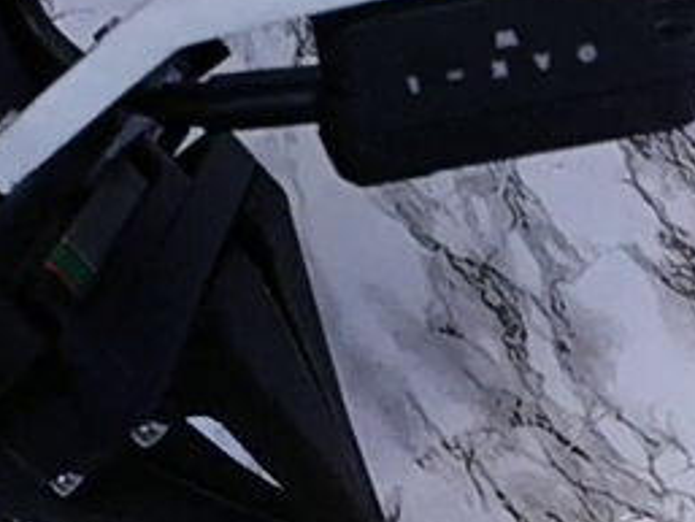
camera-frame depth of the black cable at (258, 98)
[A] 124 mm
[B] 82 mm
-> A
